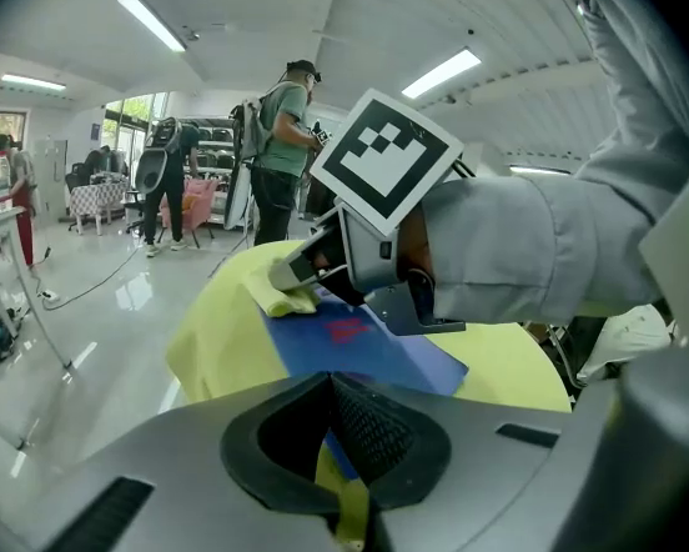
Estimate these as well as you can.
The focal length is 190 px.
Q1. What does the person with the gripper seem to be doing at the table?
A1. Wiping a flat item with a cloth

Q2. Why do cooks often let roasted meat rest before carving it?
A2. So it keeps its juices

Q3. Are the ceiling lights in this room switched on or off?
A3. On

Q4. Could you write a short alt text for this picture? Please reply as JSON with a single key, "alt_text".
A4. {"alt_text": "Wrist-camera view of a hand-held gripper with a black-and-white marker over a round yellow-covered table, with people standing in a bright room behind."}

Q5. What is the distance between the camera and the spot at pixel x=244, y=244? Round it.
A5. 251 centimetres

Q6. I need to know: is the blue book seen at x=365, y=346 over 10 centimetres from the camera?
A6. yes

